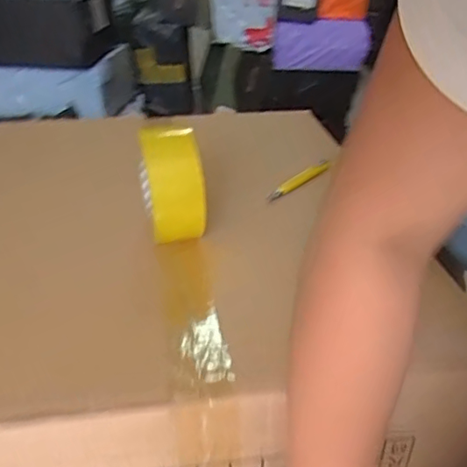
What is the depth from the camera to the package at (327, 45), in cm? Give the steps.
Edge pixels: (273, 44), (370, 44)
Actual span parallel to the image plane ≈ 26.9 cm
Apparent span = 370 - 273 = 97 px
Focal length ≈ 530 px
Distance = focal length × actual span / apparent span = 530 × 26.9 / 97 = 147.0 cm
